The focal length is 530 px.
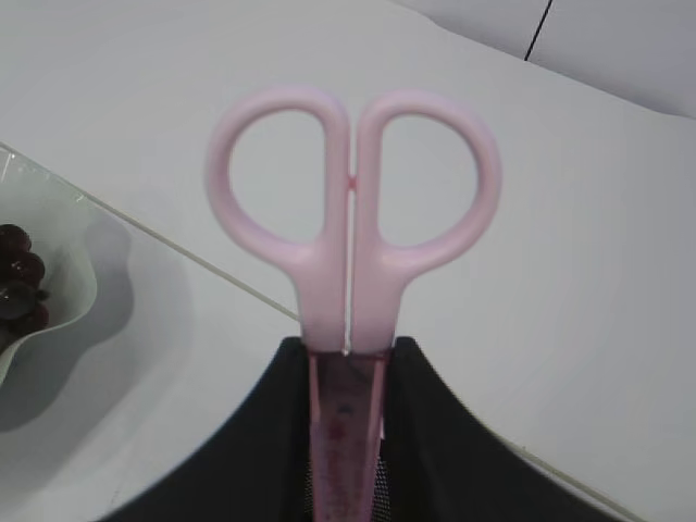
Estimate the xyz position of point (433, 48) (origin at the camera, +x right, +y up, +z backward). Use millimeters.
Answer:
(110, 255, -709)

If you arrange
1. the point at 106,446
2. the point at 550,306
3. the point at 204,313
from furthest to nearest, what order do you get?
1. the point at 550,306
2. the point at 204,313
3. the point at 106,446

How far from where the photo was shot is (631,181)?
0.55m

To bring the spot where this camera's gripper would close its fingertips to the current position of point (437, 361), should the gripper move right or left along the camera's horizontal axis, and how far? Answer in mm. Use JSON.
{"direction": "right", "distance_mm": 58}

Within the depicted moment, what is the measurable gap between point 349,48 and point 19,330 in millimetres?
521

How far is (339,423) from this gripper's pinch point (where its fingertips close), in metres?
0.02

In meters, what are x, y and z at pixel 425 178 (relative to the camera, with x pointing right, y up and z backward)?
(0.070, 0.058, -0.496)

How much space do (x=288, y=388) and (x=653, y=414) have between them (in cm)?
33.7

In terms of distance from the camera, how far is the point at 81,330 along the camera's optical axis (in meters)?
0.33

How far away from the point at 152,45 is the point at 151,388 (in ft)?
1.42

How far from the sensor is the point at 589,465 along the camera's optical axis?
314 mm

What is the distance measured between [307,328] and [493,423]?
0.25 m

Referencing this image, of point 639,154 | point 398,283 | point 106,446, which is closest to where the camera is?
point 398,283

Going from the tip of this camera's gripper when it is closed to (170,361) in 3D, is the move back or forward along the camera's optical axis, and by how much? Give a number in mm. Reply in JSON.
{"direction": "forward", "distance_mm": 198}

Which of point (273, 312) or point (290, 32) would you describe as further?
point (290, 32)

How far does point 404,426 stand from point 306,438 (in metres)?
0.02

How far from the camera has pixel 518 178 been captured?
1.705 feet

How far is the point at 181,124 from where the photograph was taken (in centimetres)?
49.7

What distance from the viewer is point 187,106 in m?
0.52

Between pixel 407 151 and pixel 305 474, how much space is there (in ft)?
1.46

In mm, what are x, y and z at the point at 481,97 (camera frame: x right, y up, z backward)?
(154, 169, -632)

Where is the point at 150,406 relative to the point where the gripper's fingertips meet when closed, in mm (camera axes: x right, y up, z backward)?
(-109, -66, -176)

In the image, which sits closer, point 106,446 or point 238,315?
point 106,446

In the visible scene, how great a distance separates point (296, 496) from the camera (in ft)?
0.30

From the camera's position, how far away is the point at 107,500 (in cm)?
25.9

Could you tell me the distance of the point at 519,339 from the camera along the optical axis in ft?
1.23

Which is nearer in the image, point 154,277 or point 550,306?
point 154,277
